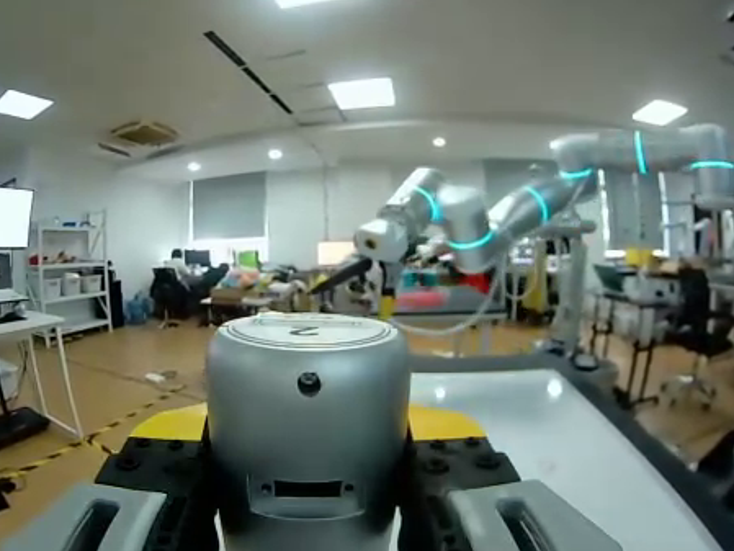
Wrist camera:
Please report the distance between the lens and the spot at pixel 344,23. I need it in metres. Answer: ~1.965 metres.
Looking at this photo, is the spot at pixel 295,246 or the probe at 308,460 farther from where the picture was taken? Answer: The spot at pixel 295,246.
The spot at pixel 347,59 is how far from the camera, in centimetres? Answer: ~247.7 centimetres.
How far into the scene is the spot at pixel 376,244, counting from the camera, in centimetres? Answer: ~62.1 centimetres.
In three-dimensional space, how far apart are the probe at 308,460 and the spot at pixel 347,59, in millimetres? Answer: ~3024 millimetres.
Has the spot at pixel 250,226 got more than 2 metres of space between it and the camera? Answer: Yes.
